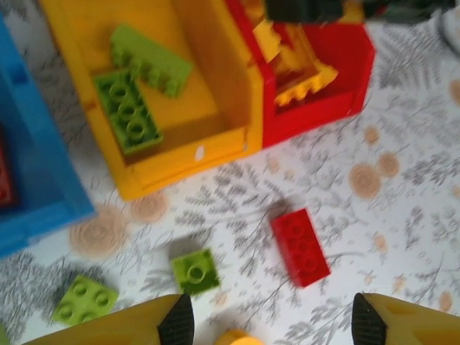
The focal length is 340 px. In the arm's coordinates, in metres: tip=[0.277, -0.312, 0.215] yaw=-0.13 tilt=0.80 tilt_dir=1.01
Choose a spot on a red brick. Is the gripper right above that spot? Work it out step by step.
Red brick: pixel (300, 246)
Going straight down, the gripper lands at: (179, 288)
Offset right in the image ≈ 0.103 m
Offset up in the image ≈ 0.033 m
Image right, in the arm's axes = (cos(yaw), sin(yaw)) = (cos(-0.13), sin(-0.13)) = (0.992, -0.130)
Image up, in the arm's axes = (-sin(yaw), cos(yaw)) = (0.130, 0.992)
Move = offset right × image right + offset up × image up = 0.103 × (0.992, -0.130) + 0.033 × (0.130, 0.992) = (0.106, 0.019) m
New position = tip + move = (0.277, -0.312) + (0.106, 0.019) = (0.383, -0.293) m
Distance to move = √(0.106² + 0.019²) = 0.108 m
Lined up (within 0.02 m)? 0.108 ≥ 0.02, so no
